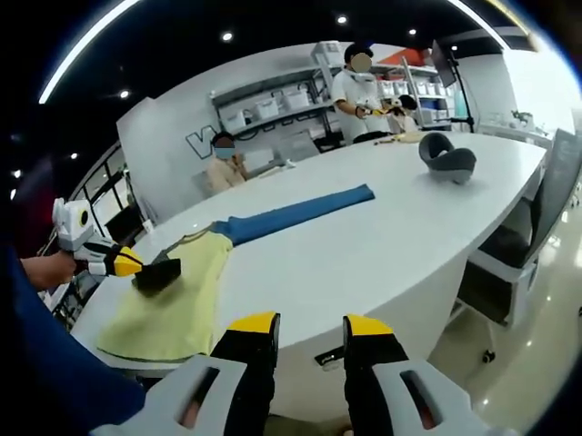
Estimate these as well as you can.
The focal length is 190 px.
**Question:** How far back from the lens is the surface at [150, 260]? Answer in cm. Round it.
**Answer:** 51

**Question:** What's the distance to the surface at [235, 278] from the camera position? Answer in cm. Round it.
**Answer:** 28

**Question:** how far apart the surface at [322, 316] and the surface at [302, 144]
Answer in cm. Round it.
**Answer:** 195

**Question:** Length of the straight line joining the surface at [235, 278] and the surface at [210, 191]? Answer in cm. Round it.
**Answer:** 157

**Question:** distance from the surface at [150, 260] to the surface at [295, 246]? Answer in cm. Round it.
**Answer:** 55

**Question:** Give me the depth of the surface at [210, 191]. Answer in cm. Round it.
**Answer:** 160

